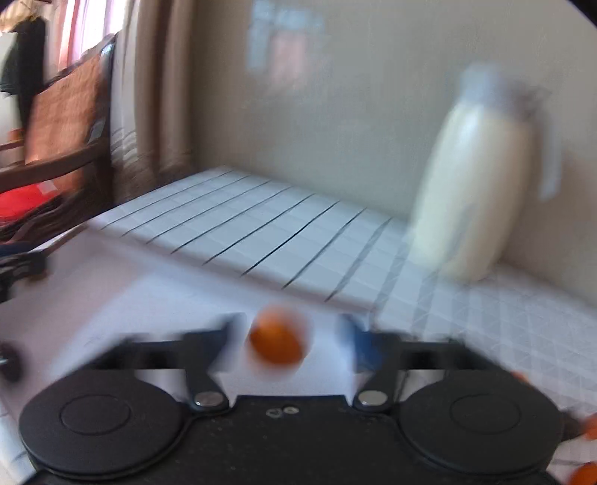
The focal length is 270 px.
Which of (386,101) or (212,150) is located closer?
(386,101)

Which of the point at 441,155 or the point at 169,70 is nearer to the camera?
the point at 441,155

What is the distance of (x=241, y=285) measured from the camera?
23.8 centimetres

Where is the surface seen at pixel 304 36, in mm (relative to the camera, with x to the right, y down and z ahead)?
(22, -392, 389)

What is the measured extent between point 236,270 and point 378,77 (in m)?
0.374

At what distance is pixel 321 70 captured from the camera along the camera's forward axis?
1.343 feet

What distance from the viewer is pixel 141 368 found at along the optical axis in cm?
6.9

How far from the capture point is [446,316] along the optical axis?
0.277 meters

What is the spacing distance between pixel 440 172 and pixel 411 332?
19.0cm

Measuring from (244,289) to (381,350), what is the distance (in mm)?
173

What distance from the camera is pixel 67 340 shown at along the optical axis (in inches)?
7.37

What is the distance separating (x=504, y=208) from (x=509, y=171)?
4.7 centimetres

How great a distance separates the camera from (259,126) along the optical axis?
20.48 inches

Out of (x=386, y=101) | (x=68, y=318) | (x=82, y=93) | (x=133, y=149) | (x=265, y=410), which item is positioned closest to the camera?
(x=265, y=410)

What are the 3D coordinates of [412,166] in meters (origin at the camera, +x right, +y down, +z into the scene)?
(0.194, -0.140, 0.406)

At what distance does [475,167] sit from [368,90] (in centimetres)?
23.2

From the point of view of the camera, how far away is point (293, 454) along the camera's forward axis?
42 millimetres

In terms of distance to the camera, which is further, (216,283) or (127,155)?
(127,155)

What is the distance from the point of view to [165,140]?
0.551 metres

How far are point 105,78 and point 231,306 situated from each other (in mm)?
735

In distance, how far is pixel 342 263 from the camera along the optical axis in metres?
0.344

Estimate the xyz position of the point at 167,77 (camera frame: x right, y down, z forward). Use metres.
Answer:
(-0.269, -0.380, 0.469)

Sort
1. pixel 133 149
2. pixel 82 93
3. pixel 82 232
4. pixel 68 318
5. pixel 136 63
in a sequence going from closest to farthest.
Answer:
pixel 68 318, pixel 82 232, pixel 136 63, pixel 133 149, pixel 82 93
